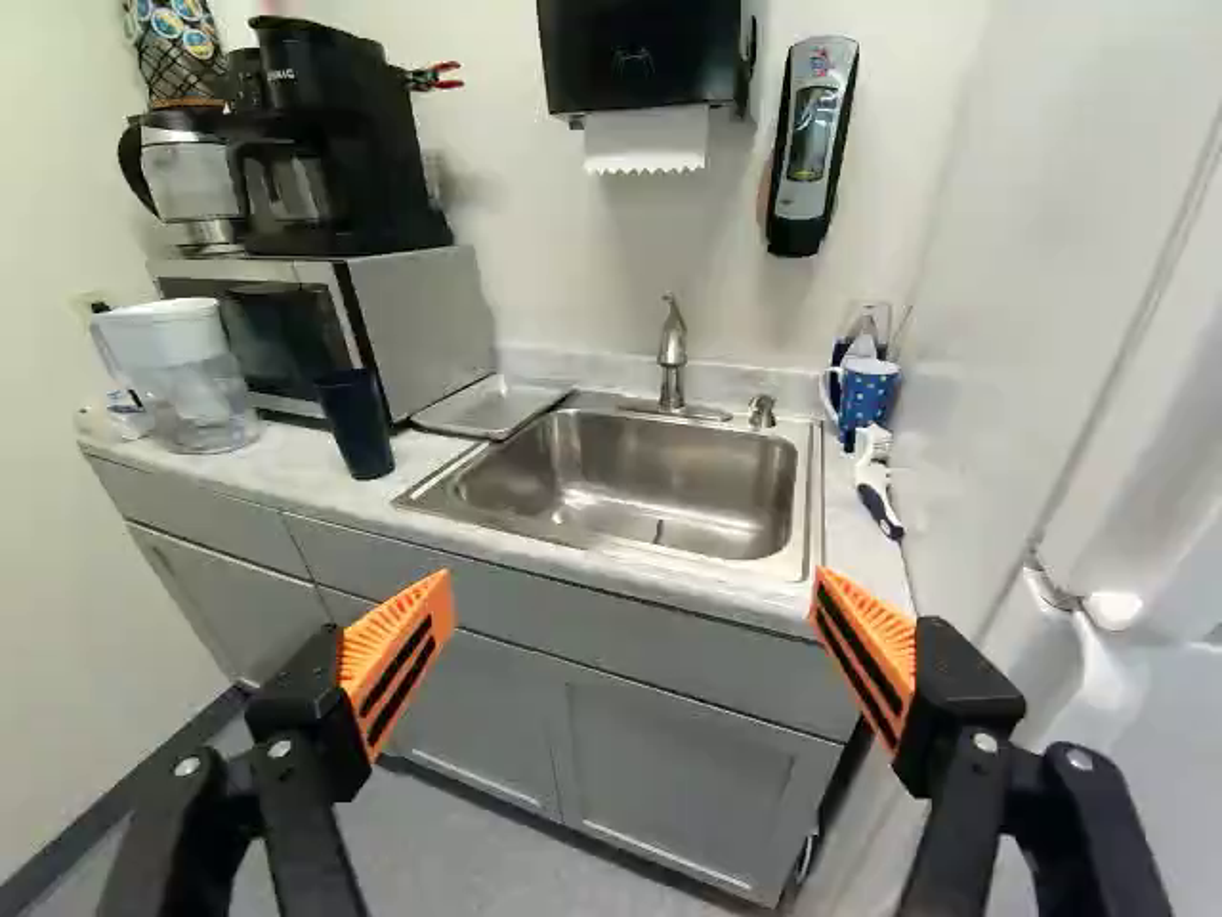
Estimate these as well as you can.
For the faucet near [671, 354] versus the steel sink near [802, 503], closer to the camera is the steel sink.
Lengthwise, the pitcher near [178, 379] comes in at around 26.0 centimetres.
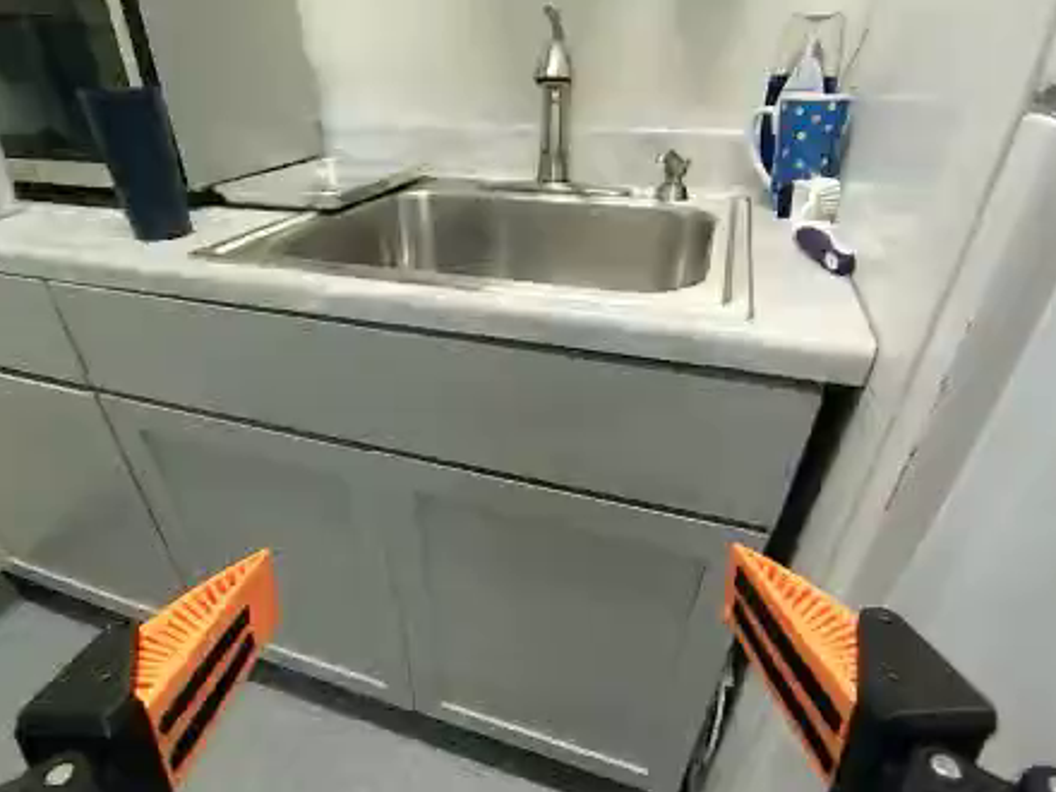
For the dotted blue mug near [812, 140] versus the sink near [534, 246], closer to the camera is the dotted blue mug.
